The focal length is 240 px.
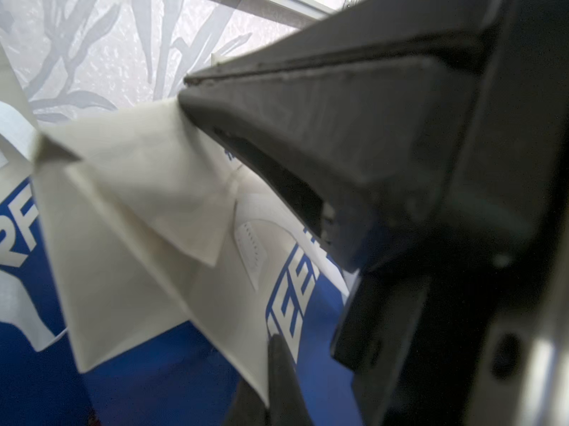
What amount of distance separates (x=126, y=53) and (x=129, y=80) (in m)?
0.041

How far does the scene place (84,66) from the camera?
1.229 ft

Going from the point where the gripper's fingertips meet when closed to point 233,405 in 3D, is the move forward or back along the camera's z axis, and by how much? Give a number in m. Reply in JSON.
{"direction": "back", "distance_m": 0.034}

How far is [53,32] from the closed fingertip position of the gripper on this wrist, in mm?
516

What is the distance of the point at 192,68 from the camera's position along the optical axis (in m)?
0.486

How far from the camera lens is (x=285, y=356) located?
8.1 centimetres

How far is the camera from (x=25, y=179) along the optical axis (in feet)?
0.439

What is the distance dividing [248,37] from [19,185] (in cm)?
54.5

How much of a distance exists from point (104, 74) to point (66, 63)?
0.051 m

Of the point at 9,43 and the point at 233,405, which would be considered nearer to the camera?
the point at 233,405

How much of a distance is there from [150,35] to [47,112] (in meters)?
0.215

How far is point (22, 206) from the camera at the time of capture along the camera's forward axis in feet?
0.435

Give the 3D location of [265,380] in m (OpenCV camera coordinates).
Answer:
(-0.006, 0.047, 0.071)

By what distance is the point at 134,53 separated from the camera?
412 mm

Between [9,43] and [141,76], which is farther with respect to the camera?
[141,76]

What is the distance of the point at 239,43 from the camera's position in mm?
529

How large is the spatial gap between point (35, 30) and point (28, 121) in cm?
36.1

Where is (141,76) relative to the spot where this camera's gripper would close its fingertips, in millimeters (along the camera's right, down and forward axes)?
(-265, -292, 339)

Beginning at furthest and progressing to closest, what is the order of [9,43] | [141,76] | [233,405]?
[141,76] → [9,43] → [233,405]

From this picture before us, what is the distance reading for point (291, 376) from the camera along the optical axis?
7.2 cm

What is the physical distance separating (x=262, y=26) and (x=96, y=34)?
0.337 meters

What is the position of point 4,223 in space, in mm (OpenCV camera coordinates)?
(-158, 5, 124)

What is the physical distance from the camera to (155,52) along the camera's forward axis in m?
0.433

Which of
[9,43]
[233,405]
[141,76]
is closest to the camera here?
[233,405]

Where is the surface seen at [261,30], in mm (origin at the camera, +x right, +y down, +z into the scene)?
(-56, -396, 549)
